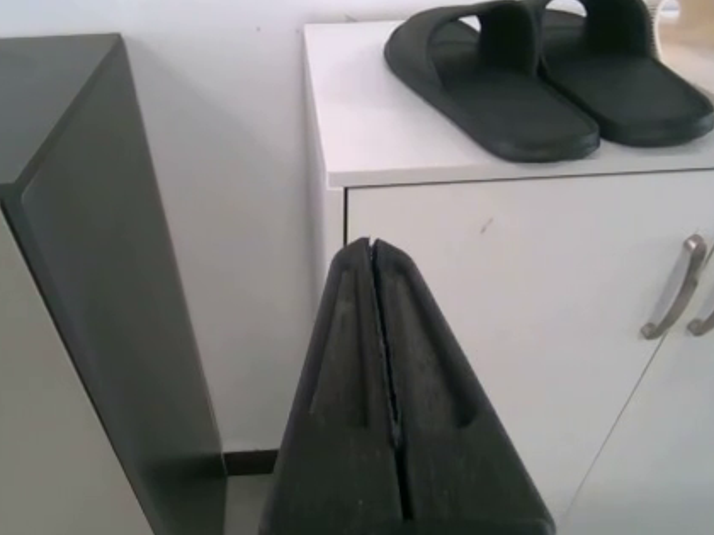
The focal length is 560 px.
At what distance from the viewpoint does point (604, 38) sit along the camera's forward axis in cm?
39.0

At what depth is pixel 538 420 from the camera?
1.559 ft

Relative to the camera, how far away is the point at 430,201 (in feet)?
1.019

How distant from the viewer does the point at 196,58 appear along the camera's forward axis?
20.69 inches

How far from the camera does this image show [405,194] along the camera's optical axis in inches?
12.04

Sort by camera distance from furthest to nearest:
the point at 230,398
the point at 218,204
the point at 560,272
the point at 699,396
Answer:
1. the point at 230,398
2. the point at 218,204
3. the point at 699,396
4. the point at 560,272

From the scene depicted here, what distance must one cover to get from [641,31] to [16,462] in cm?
57.2

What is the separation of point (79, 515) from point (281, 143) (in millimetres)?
423

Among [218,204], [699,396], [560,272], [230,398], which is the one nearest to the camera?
[560,272]

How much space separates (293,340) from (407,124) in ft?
1.675

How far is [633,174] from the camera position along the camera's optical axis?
1.027ft

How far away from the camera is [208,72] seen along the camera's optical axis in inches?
21.06

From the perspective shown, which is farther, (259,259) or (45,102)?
(259,259)

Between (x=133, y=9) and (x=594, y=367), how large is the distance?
1.618 ft

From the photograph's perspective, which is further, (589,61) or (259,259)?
(259,259)

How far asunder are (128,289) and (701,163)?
1.406ft

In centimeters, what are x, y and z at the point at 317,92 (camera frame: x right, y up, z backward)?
(-2.8, 12.0, -38.2)

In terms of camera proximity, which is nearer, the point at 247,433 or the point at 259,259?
the point at 259,259

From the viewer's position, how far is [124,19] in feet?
1.624

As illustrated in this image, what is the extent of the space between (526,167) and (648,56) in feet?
0.482

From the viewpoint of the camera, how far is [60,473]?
0.464 m

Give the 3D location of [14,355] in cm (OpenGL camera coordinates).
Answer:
(-23.6, -6.1, -36.7)

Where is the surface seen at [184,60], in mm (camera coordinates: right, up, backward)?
(-164, 197, -524)
